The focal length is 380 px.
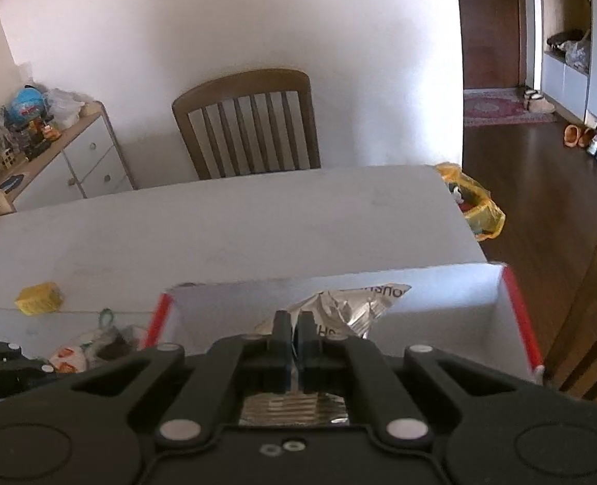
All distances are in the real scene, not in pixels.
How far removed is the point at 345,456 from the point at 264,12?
1244 millimetres

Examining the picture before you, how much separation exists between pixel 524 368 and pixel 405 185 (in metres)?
0.378

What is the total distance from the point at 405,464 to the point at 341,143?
4.406 ft

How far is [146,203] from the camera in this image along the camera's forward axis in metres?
0.653

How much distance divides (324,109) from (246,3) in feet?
1.465

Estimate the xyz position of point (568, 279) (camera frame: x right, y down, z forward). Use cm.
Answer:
(105.3, 15.6, 122.8)

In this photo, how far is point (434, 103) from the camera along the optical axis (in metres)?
1.208

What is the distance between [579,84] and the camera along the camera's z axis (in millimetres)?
1834

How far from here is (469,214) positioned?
116.6 cm

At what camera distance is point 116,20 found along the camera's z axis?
1.039 meters

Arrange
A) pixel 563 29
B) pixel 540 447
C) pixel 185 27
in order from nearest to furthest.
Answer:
pixel 540 447 < pixel 185 27 < pixel 563 29

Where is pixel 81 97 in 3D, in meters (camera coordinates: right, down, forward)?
(-0.828, -0.543, 1.220)

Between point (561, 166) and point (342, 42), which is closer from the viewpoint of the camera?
point (342, 42)

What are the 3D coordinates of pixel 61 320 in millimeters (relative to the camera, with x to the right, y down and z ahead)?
(-334, 112, 460)

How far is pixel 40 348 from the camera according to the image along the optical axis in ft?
1.389

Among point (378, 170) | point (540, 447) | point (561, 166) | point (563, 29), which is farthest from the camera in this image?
point (563, 29)

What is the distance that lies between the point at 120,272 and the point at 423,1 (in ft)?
3.684

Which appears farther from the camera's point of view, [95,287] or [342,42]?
[342,42]

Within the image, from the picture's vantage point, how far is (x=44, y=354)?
41.3 centimetres

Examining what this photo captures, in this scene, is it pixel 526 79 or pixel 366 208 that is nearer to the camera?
pixel 366 208

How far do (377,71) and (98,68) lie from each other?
3.223 feet

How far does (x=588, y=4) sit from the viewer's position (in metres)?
1.734

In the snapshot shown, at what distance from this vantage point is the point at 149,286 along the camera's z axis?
48.3cm
